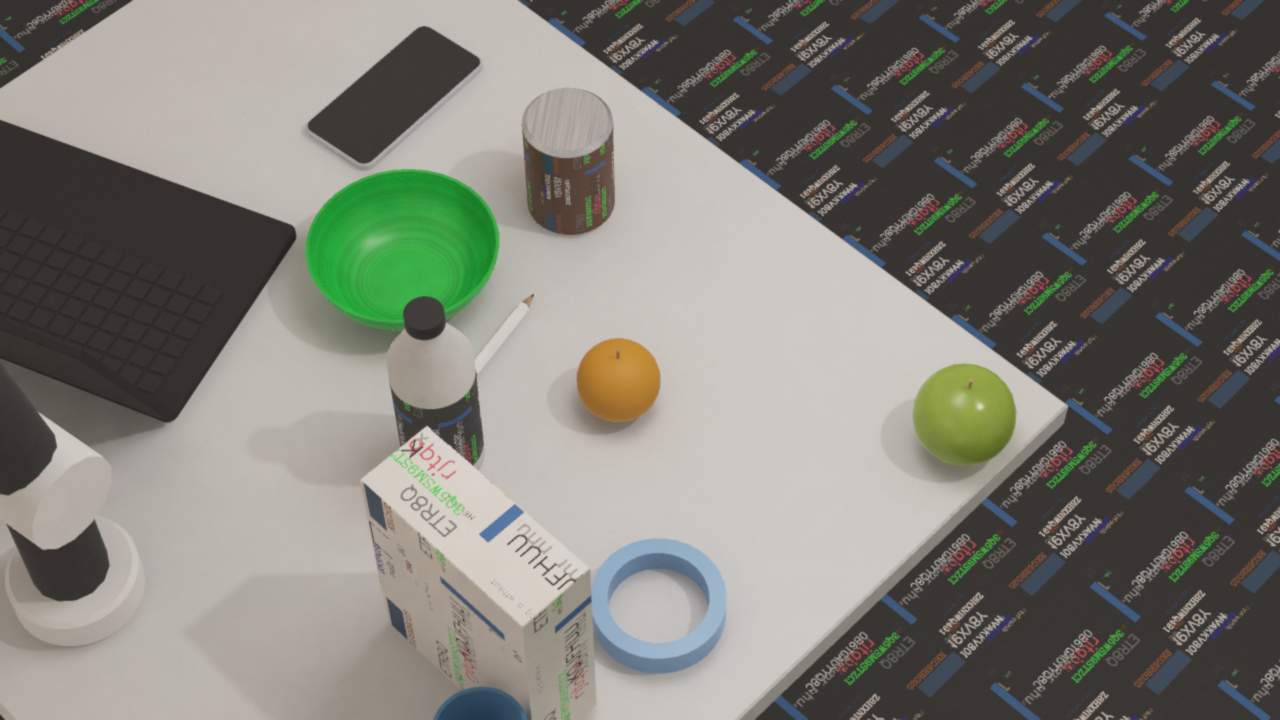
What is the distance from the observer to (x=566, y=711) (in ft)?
5.37

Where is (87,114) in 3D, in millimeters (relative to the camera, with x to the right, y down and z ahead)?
(-483, -214, 2002)

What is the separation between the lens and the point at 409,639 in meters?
1.70

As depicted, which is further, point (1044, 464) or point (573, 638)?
point (1044, 464)

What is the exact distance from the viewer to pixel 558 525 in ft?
5.78

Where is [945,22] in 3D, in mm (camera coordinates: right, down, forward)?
(420, -464, 3149)

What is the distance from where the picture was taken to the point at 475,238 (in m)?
1.89

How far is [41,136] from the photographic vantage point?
1.97m

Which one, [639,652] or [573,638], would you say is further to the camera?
[639,652]

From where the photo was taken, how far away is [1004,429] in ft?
5.73

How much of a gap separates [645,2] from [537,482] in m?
1.51

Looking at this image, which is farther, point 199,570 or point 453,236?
point 453,236

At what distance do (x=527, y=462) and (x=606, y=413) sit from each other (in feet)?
0.24

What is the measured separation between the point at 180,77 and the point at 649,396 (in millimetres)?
554

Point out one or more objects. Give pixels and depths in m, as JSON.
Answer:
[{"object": "bottle", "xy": [435, 381], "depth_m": 1.669}, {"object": "phone", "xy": [394, 97], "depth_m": 2.001}]

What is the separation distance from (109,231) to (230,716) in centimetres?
46.2

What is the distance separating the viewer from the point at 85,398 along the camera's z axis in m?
1.83

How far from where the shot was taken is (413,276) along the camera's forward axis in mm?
1894
